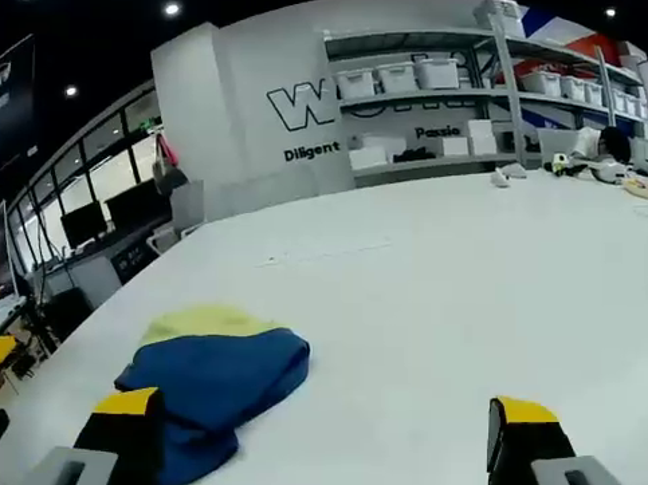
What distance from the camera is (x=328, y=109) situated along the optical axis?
2517 millimetres

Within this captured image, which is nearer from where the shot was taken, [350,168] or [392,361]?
[392,361]

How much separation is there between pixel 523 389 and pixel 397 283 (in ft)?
0.741

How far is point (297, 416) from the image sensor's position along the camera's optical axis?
20.1 cm

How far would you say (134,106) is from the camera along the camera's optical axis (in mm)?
2825

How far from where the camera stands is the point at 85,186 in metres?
3.148

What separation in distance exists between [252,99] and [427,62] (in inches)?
64.37

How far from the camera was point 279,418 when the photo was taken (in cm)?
20.1

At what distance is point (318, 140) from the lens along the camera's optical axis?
2619mm

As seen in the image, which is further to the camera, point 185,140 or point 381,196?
point 185,140

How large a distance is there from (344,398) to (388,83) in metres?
2.253

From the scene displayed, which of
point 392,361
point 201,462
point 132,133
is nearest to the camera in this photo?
point 201,462

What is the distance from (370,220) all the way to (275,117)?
2.293 m

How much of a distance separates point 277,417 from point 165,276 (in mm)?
554

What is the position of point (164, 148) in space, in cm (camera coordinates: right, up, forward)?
(-151.0, 93.9, 228.9)

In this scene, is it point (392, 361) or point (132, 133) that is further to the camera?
point (132, 133)

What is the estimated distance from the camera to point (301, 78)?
7.944 feet

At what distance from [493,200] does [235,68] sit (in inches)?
106.04

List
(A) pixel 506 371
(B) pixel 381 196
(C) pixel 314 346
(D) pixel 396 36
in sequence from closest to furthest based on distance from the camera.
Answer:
(A) pixel 506 371, (C) pixel 314 346, (B) pixel 381 196, (D) pixel 396 36

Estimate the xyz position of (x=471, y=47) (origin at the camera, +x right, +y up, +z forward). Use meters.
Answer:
(1.508, 2.065, 2.111)

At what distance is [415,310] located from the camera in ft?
1.002

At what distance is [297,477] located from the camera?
14.4cm

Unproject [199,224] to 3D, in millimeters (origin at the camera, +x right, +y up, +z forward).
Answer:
(-996, 160, 2111)
